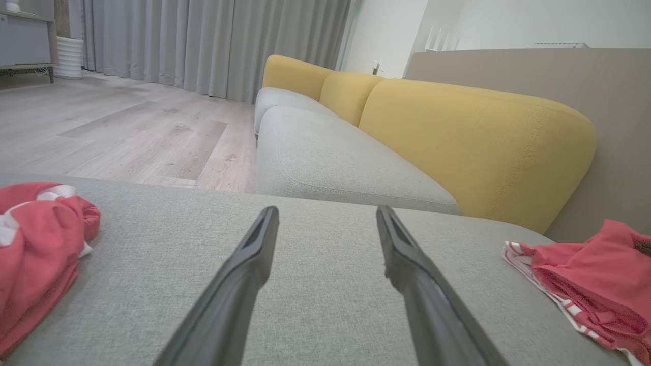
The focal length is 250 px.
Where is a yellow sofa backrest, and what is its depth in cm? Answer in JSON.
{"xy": [500, 144], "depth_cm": 68.9}
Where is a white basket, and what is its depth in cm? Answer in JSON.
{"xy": [71, 46], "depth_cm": 208.5}
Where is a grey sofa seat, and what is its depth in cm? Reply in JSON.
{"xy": [324, 161], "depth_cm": 65.9}
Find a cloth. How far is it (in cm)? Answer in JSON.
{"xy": [591, 275], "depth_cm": 30.4}
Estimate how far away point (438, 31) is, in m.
1.671
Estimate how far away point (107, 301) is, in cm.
16.7
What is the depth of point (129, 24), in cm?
270.5
